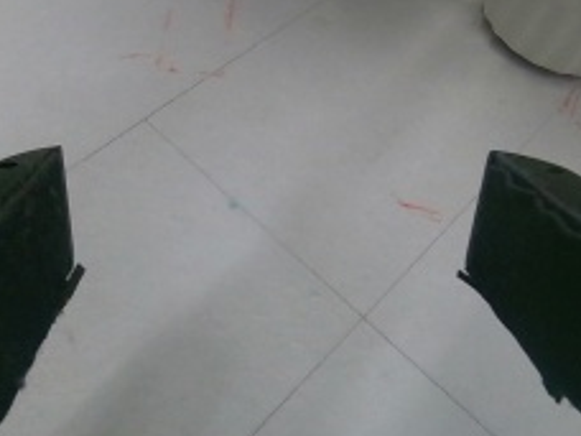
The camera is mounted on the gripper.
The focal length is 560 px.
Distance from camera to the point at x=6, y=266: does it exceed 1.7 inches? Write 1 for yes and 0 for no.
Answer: 1
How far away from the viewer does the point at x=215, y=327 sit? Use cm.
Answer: 14.6 centimeters.
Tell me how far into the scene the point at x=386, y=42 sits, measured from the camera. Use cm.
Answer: 21.2 centimeters.
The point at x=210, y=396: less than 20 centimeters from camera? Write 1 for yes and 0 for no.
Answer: 1
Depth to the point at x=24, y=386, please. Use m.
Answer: 0.129 meters.
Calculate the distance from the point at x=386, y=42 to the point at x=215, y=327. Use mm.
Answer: 128 millimeters.
